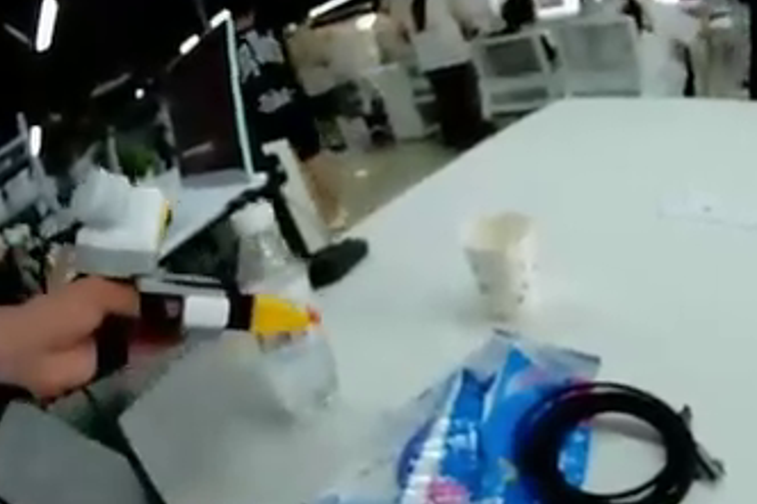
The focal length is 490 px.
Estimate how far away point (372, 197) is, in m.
3.054
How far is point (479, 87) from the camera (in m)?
2.692
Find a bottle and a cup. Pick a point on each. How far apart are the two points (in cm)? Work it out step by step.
Bottle: at (299, 368), depth ~ 36.4 cm
Cup: at (498, 238), depth ~ 43.7 cm
Gap across the image ~ 19.6 cm
Depth gap = 43.7 - 36.4 = 7.3 cm
Straight-line distance = sqrt(gap across the image**2 + depth gap**2) = sqrt(19.6**2 + 7.3**2) = 20.9 cm
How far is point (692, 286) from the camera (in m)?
0.410
